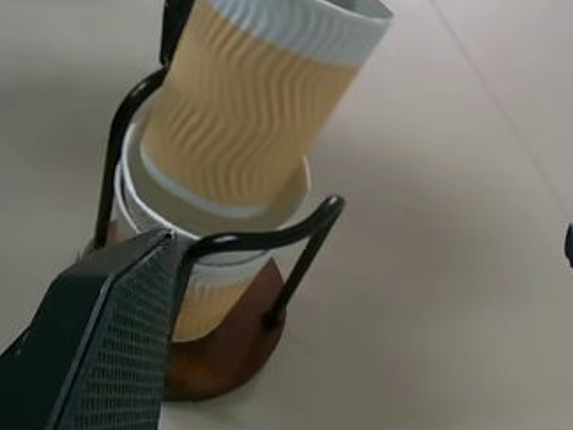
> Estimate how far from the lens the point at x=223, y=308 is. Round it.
0.31 meters.
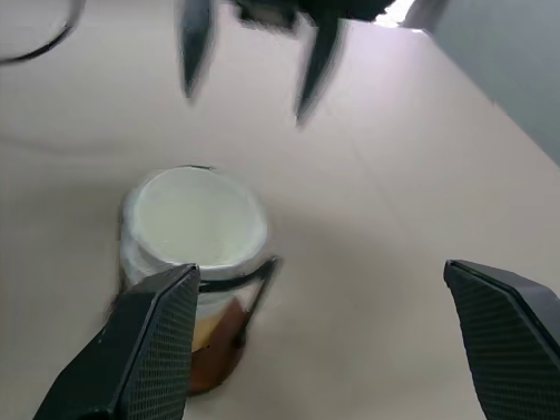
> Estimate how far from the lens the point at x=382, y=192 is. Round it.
0.53 meters.
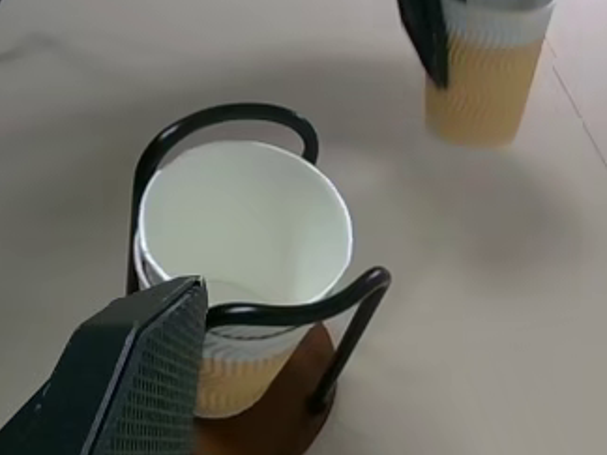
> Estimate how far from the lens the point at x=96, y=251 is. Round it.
0.36 meters.
